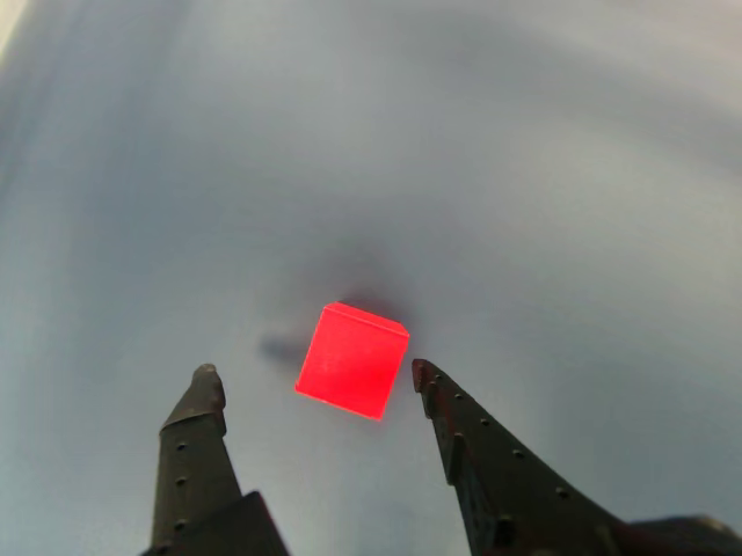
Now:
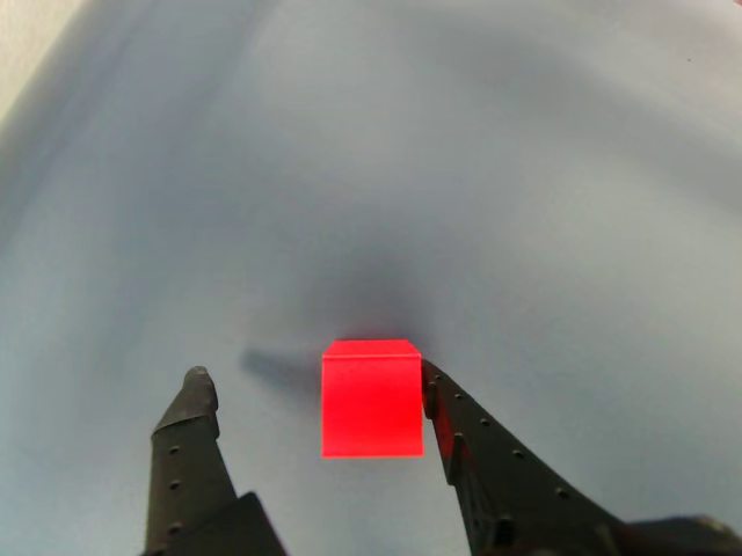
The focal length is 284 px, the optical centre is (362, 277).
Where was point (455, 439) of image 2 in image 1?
on the gripper
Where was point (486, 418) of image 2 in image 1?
on the gripper
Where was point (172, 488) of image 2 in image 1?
on the gripper
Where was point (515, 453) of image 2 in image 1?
on the gripper
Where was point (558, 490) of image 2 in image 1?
on the gripper
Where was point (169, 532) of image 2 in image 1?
on the gripper
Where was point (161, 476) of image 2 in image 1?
on the gripper
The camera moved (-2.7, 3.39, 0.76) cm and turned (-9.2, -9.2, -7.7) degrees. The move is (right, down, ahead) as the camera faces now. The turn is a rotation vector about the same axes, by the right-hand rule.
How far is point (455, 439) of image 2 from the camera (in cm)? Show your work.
Match in image 1: it moves with the camera, so can't triangulate
Depth ≈ 8.0 cm
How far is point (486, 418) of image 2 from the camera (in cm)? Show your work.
Match in image 1: it moves with the camera, so can't triangulate
Depth ≈ 8.5 cm
